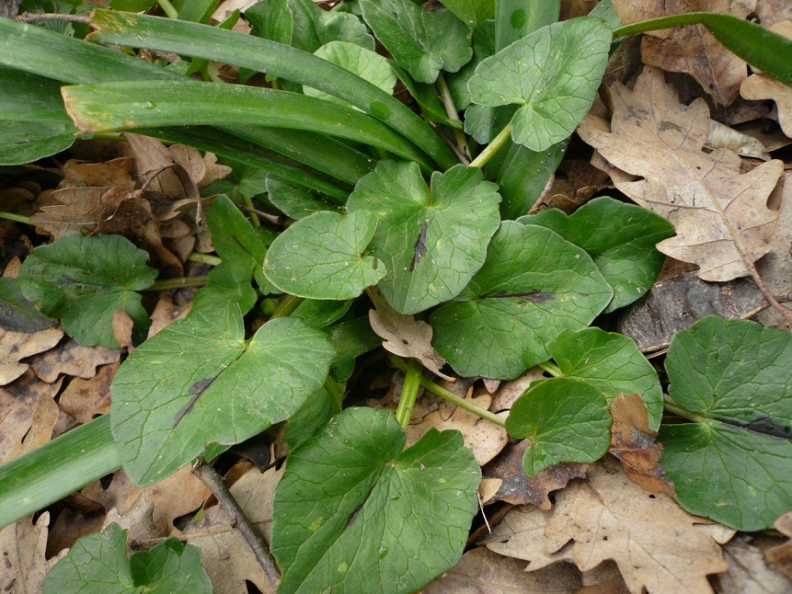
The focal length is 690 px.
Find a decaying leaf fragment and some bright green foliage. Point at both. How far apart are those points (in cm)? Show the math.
Decaying leaf fragment: pixel (686, 178), depth ~ 19.3 cm
Bright green foliage: pixel (210, 387), depth ~ 17.3 cm
Offset in the image plane ~ 14.1 cm
Depth offset = 19.3 - 17.3 = 2.0 cm
Distance = sqrt(offset in the image plane**2 + depth offset**2) = sqrt(14.1**2 + 2.0**2) = 14.2 cm
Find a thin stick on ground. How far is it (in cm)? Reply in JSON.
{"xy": [238, 519], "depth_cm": 19.5}
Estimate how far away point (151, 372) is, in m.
0.18
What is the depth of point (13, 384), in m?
0.24
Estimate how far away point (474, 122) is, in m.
0.21
